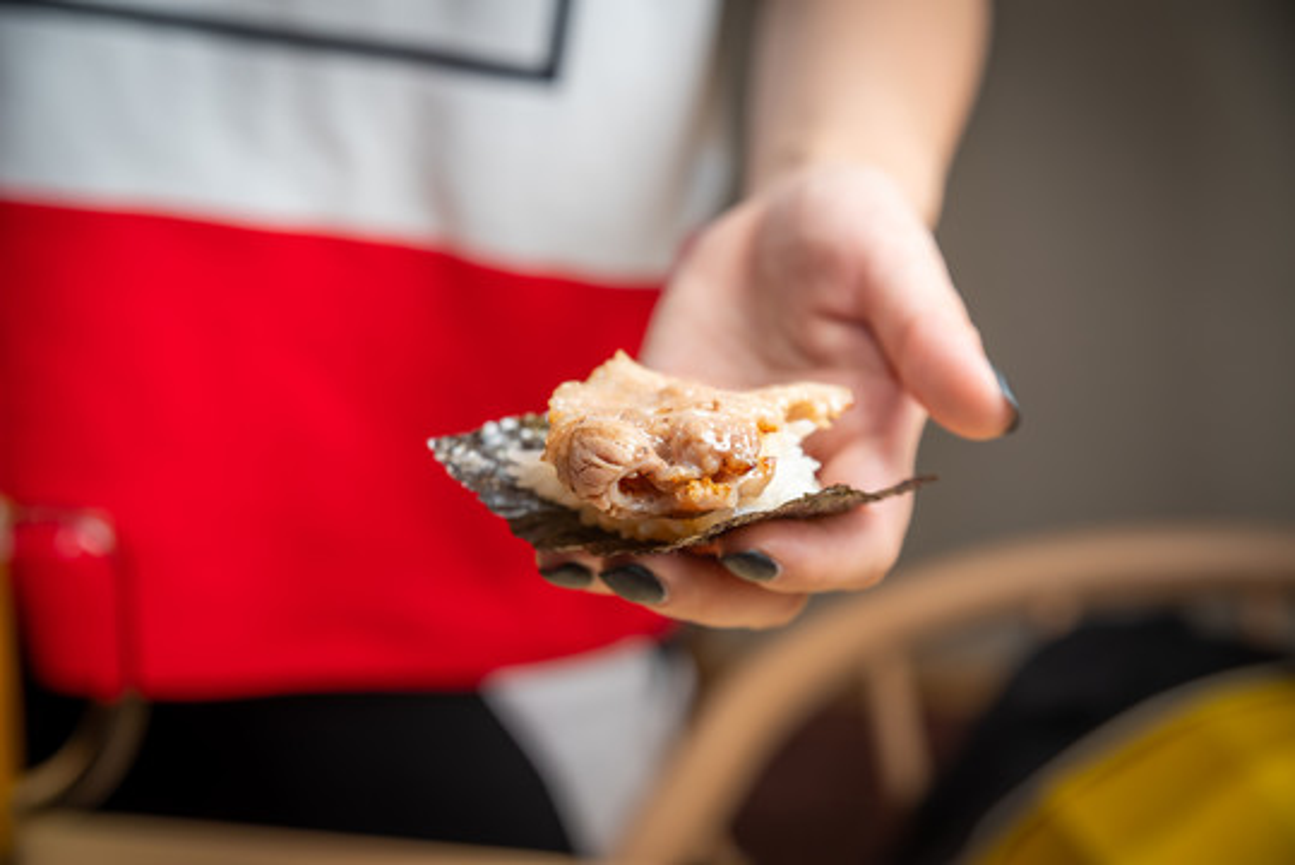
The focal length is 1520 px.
Give me a length estimate for the seaweed sheet. Round it. Answer: 11 cm
Please estimate how far the seaweed sheet located at (563, 525) lies from the food item located at (654, 464). Round it. Answer: 4 cm
Please tell me how long the food item located at (654, 464) is. Round it. Answer: 10 cm
